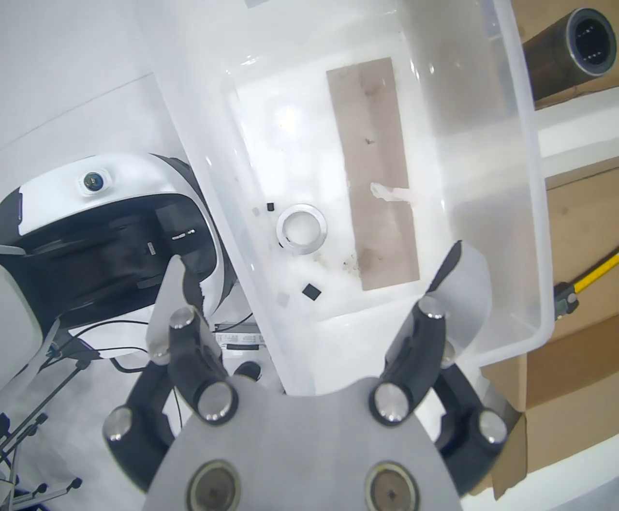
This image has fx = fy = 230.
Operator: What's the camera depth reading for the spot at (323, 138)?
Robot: 214 millimeters
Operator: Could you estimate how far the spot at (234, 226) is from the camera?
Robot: 147 millimeters
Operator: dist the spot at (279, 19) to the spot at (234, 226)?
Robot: 190 millimeters
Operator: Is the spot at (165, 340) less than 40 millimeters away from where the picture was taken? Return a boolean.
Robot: false
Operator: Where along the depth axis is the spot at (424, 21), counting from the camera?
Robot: 173 millimeters
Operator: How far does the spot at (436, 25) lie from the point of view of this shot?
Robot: 162 millimeters
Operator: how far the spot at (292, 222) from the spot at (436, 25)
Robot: 194 millimeters
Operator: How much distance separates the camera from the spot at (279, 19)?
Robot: 190 millimeters
